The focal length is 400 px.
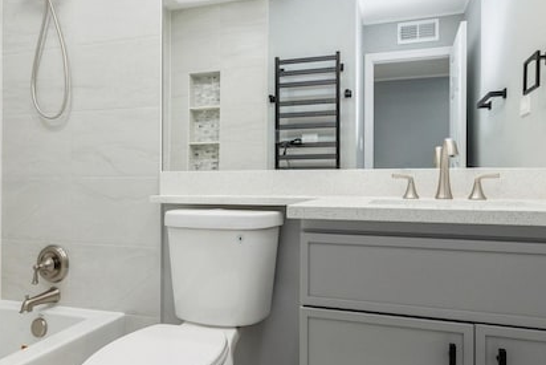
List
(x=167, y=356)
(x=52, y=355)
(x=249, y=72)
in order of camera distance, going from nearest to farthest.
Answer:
(x=167, y=356)
(x=52, y=355)
(x=249, y=72)

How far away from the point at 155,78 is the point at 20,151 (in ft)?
2.55

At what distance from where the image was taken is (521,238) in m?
0.83

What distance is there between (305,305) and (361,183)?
2.12 ft

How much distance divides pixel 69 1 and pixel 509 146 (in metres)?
1.91

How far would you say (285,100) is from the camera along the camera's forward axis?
1.59 m

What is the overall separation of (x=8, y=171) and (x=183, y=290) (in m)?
1.12

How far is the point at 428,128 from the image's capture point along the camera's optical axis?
145 cm

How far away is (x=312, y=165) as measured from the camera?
1569mm

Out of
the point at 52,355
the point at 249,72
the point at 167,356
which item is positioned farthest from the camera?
the point at 249,72

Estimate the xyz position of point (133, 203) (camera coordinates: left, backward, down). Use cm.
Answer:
(60, -174, 9)

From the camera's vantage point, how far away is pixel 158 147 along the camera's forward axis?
1712 millimetres

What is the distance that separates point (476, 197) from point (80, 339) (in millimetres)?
1485

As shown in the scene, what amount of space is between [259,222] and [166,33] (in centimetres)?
92

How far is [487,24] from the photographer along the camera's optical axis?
139 centimetres

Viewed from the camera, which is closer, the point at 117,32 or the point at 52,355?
the point at 52,355

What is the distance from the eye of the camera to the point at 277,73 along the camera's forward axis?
160cm

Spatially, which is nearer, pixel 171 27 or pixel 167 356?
pixel 167 356

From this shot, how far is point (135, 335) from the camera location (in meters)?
1.32

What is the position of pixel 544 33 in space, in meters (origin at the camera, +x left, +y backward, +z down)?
(-0.90, -1.29, -0.49)

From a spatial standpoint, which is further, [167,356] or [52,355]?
[52,355]

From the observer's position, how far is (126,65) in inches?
68.2

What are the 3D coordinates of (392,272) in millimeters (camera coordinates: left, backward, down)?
(-274, -913, 204)
